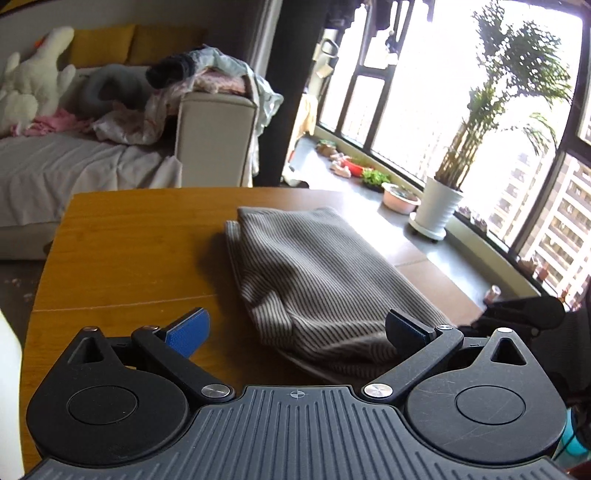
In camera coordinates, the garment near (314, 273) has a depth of 274 mm.
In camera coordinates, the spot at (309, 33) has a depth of 1096 mm.
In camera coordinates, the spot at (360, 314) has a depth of 252 mm.
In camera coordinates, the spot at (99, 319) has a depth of 202 mm.
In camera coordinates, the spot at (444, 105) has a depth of 2019 mm.
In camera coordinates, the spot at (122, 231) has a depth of 315 mm.
